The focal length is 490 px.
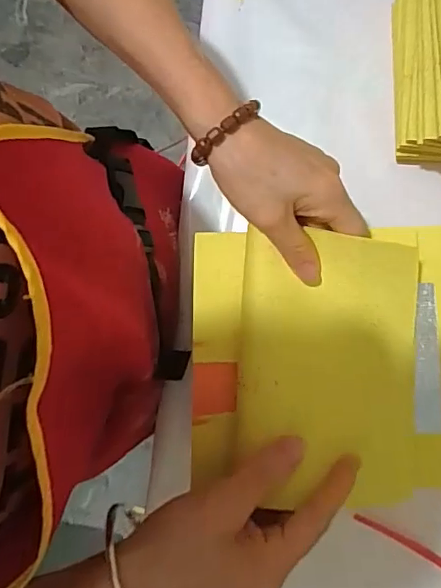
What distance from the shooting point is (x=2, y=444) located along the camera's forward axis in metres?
0.224

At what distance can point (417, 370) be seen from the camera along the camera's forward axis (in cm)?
31.9

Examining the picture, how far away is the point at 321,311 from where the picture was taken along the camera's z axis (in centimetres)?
31.1

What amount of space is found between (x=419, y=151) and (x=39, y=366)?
34.2 centimetres

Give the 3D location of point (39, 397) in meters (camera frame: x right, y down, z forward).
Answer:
(-0.066, 0.035, 0.215)

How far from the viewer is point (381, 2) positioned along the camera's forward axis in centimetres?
42.4

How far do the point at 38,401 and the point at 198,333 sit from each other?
0.138m

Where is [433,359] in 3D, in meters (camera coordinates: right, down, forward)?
(0.139, 0.040, 0.319)

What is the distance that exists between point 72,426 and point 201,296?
0.129m

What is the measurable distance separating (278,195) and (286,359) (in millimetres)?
102

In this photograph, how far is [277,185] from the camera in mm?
265

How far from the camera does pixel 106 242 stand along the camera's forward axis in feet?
0.959

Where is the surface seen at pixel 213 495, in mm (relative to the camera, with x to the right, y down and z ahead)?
(0, 98, 289)

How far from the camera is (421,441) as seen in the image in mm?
317

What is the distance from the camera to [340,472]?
302 mm

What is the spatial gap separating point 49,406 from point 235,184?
134 mm

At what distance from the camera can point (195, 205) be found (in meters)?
0.462

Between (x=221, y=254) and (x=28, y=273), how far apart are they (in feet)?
0.522
